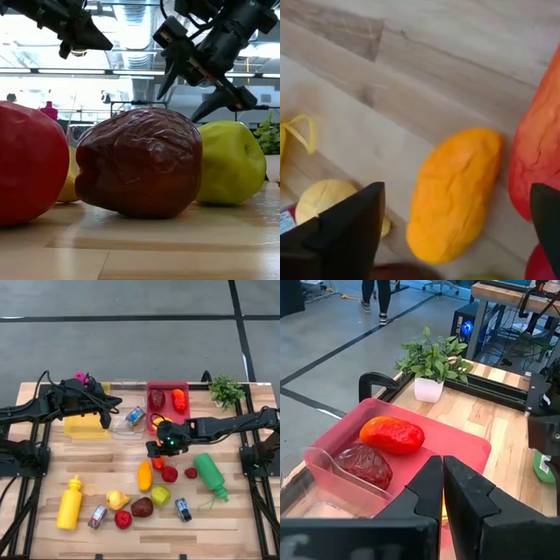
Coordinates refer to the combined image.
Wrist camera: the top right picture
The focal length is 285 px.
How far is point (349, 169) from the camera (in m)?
0.32
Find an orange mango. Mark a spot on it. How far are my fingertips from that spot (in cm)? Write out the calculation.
Where the fingertips would meet: at (458, 193), depth ≈ 10.9 cm
Orange mango: at (456, 196), depth ≈ 19.0 cm
Forward = object depth − fingertip depth = 19.0 − 10.9 = 8.1 cm
Right of the fingertips ≈ 0.7 cm
Down from the fingertips ≈ 1.6 cm
Straight-line distance = √(forward² + right² + down²) = √(8.1² + 0.7² + 1.6²) = 8.3 cm
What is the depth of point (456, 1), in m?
0.21
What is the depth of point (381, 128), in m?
0.28
